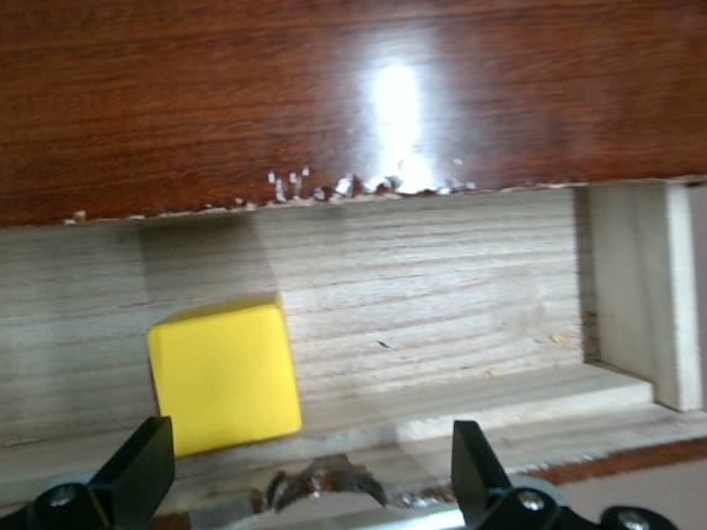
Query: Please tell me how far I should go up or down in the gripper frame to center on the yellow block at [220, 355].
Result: 24 millimeters up
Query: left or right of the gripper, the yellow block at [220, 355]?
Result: Left
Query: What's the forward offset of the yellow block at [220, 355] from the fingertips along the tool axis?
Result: Around 10 millimeters
